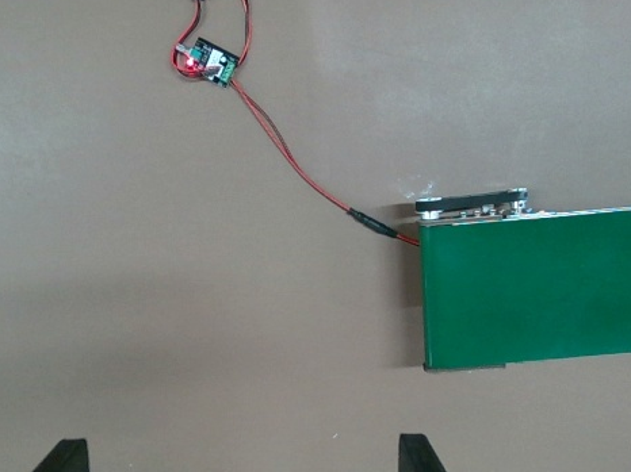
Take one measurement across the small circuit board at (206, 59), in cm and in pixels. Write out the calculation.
True span ≈ 5.2 cm
Opposite edges: (189, 50), (233, 74)
Span in pixels = √((233 - 189)² + (74 - 50)²) = 50 px
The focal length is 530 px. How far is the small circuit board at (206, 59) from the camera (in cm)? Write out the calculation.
Distance from the camera = focal length × true span / span in pixels = 530 × 5.2 / 50 = 55.1 cm
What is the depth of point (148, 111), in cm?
56.7
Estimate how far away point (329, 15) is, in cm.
54.9
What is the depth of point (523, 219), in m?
0.512
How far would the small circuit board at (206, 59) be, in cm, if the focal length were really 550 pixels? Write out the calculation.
Distance from the camera = focal length × true span / span in pixels = 550 × 5.2 / 50 = 57.2 cm
